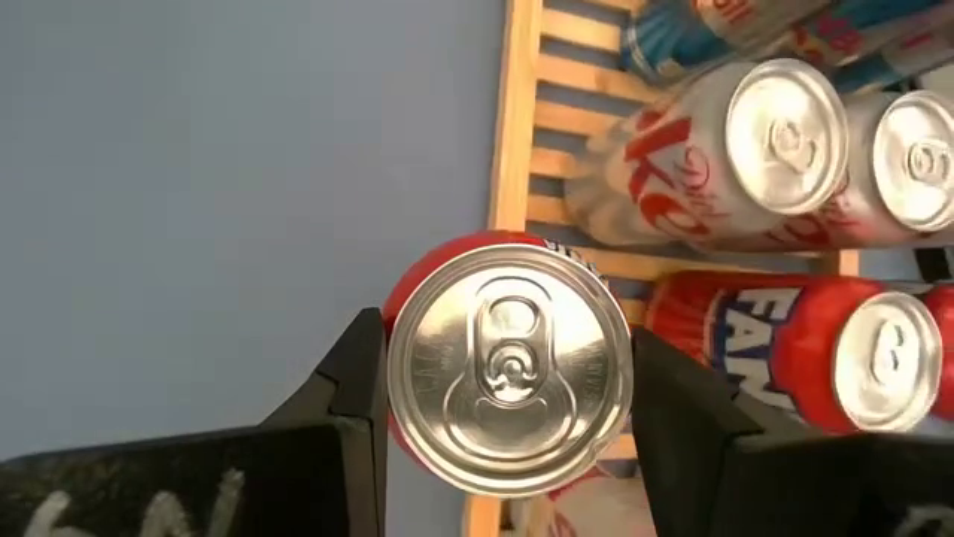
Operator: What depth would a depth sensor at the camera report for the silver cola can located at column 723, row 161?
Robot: about 168 mm
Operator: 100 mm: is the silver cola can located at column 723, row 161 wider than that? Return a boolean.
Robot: false
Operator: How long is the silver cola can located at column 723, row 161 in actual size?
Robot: about 129 mm
